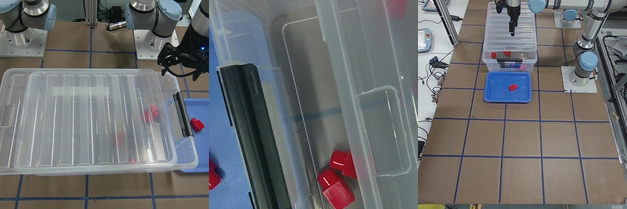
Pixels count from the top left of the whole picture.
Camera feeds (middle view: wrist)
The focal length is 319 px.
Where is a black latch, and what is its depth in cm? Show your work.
Location: (260, 160)
Opposite edges: (244, 158), (277, 149)
Apparent size = √((277 - 244)² + (158 - 149)²) = 34 px
Physical size ≈ 3.1 cm
Distance from the camera = focal length × physical size / apparent size = 319 × 3.1 / 34 = 29.1 cm
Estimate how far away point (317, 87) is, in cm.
45.8
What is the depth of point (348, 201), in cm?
45.4
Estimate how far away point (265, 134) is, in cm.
29.3
